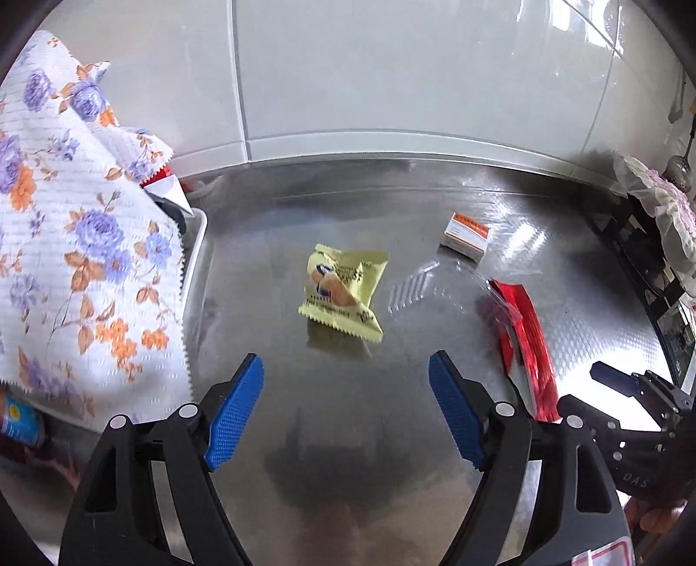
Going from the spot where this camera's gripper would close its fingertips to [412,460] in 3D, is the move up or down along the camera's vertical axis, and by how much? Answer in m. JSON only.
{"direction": "down", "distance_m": 0.085}

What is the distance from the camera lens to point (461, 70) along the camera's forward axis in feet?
0.719

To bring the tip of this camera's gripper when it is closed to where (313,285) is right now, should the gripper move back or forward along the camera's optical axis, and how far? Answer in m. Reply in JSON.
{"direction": "forward", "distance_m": 0.056}

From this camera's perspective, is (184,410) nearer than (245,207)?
Yes

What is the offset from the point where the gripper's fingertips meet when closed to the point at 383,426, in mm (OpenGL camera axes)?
(26, -63, -35)

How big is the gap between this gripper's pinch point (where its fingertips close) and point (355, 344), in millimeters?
74

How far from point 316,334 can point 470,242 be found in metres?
0.180

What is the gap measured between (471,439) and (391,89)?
1.046 ft

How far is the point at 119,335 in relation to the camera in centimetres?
12.9

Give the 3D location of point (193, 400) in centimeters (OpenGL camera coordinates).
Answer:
(-11.4, -8.6, -16.3)

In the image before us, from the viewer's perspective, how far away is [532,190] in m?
0.373

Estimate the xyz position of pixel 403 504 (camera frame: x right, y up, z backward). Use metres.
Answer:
(0.038, -0.146, -0.130)

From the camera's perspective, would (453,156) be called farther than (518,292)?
Yes

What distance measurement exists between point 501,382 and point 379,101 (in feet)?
1.017

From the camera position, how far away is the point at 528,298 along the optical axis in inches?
8.81

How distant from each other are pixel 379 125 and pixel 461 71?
5.12 inches

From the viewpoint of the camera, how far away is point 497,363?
194 mm

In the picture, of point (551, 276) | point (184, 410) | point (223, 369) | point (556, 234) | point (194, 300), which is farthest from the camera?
point (556, 234)

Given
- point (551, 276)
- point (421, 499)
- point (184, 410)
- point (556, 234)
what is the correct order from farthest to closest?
point (556, 234)
point (551, 276)
point (421, 499)
point (184, 410)

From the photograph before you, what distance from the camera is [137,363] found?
5.40 inches

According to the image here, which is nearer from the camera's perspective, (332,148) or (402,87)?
(402,87)

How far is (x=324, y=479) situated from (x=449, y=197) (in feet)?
1.164

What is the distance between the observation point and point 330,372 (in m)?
0.189

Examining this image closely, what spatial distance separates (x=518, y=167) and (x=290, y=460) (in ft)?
1.574

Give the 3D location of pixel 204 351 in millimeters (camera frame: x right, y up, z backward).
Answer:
(-116, -54, -191)

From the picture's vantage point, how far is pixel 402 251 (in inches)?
10.47

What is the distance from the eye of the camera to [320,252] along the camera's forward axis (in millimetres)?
233
